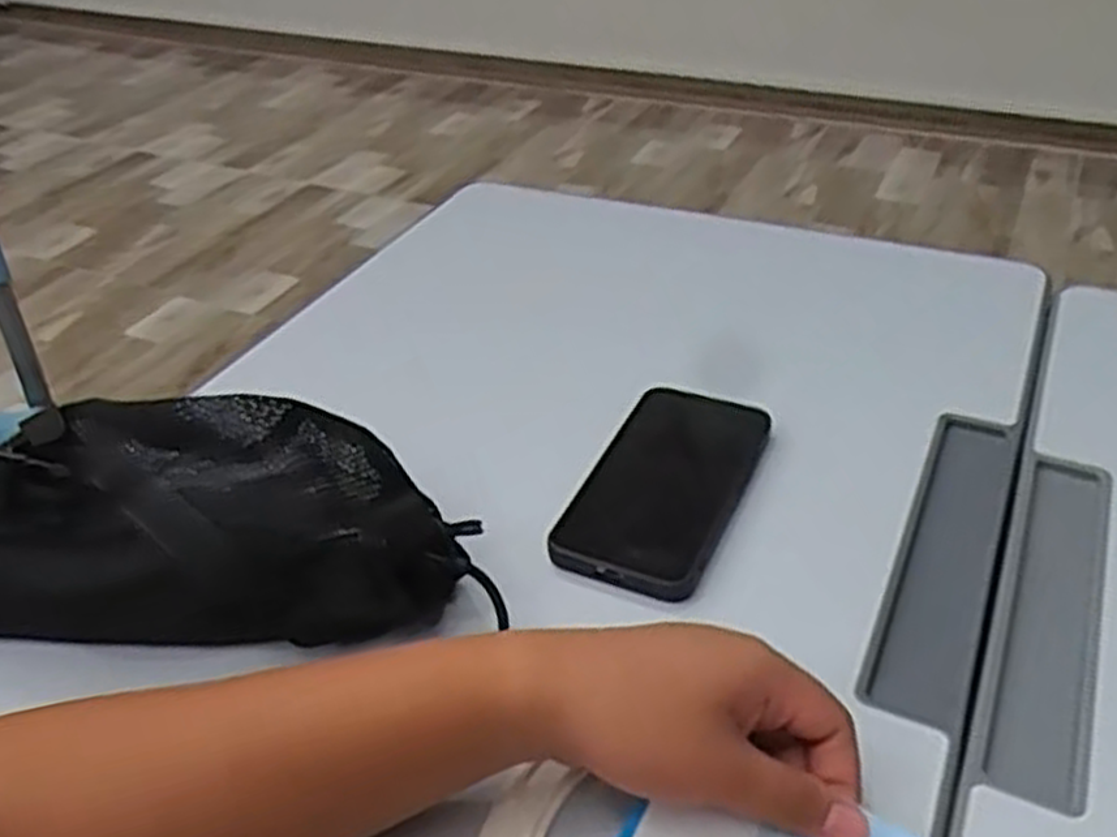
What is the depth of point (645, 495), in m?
0.55
